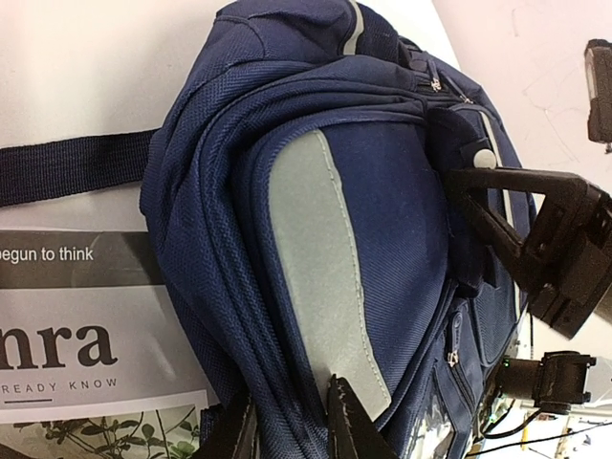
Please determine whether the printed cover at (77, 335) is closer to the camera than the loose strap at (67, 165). Yes
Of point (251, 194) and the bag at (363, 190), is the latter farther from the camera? Yes
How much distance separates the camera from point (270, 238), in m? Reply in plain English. Point (270, 238) has a depth from the camera of 0.079 m.
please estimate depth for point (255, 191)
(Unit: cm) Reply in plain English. Along the camera's viewing axis, point (255, 191) is 7.9 cm out.
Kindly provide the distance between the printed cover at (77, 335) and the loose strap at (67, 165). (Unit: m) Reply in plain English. Measured point to point, the printed cover at (77, 335) and the loose strap at (67, 165) are 0.074 m apart.
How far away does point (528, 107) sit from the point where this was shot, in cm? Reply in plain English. Looking through the camera, point (528, 107) is about 39.1 cm away.
